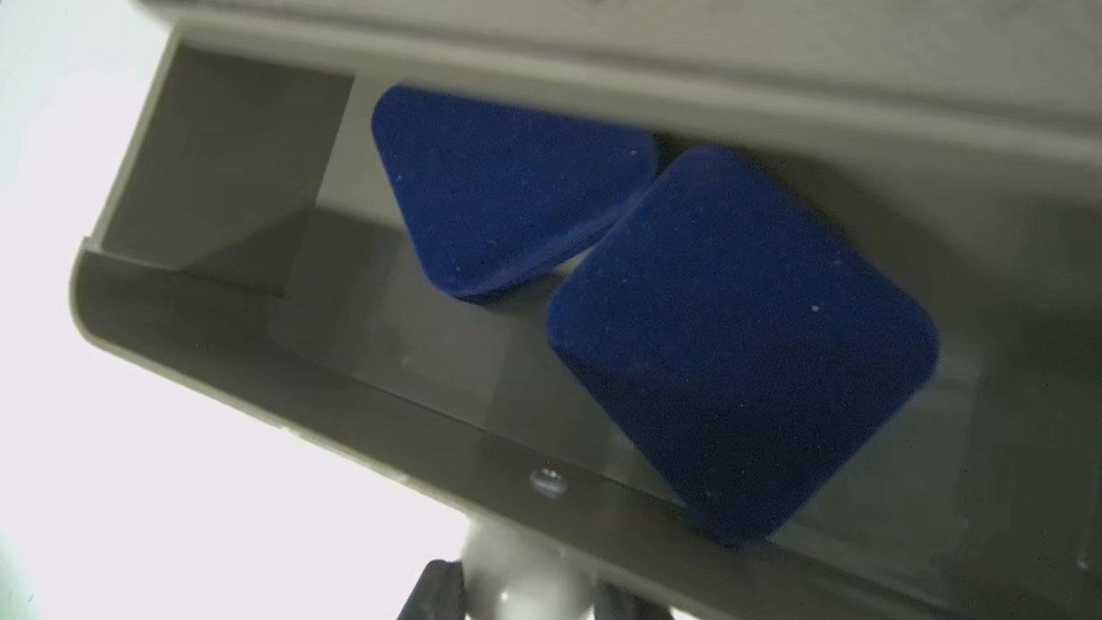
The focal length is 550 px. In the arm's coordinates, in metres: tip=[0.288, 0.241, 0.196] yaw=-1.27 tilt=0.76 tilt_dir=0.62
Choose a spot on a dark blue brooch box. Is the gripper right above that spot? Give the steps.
Dark blue brooch box: at (507, 200)
Where the gripper would land: (524, 575)
Gap right in the picture ≈ -0.009 m
Gap up in the picture ≈ 0.070 m
Picture right, in the arm's axes = (cos(yaw), sin(yaw)) = (cos(-1.27), sin(-1.27)) = (0.296, -0.955)
Picture up, in the arm's axes = (-sin(yaw), cos(yaw)) = (0.955, 0.296)
Move = gap right · picture right + gap up · picture up = -0.009 · (0.296, -0.955) + 0.070 · (0.955, 0.296) = (0.064, 0.029) m
Goal = tip + move = (0.288, 0.241) + (0.064, 0.029) = (0.352, 0.270) m
Length of the move = √(0.064² + 0.029²) = 0.070 m
Lined up (within 0.02 m)? 0.070 ≥ 0.02, so no
